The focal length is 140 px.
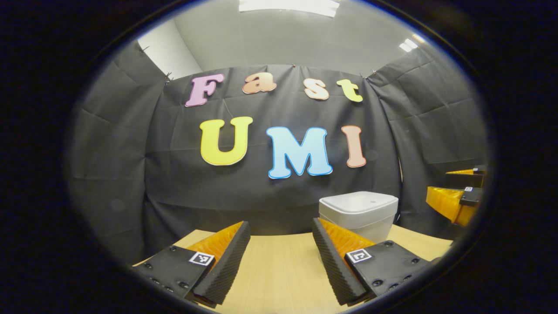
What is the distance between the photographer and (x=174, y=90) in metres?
0.820

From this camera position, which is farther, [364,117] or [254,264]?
[364,117]

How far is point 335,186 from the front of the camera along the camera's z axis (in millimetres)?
774

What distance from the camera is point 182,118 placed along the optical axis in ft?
2.579

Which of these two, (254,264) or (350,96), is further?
(350,96)

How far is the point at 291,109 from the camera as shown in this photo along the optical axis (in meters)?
0.842

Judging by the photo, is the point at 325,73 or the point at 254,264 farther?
the point at 325,73

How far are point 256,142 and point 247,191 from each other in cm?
31.8

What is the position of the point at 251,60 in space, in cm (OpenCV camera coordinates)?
(-36.3, -163.1, 149.3)

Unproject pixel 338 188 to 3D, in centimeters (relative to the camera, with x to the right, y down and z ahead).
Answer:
(37.7, 19.3, 77.4)

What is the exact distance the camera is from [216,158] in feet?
2.467

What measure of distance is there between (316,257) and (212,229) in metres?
0.624

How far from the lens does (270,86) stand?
86.7 centimetres

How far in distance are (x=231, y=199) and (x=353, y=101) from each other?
117.7cm

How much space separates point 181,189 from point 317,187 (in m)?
0.833

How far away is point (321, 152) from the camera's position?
31.30 inches

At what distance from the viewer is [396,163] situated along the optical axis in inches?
32.84

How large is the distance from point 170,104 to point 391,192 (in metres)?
1.953

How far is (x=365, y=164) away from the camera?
2.684 ft

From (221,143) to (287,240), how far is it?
0.732 metres

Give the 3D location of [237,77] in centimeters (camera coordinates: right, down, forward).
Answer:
(-30.5, -73.6, 87.4)
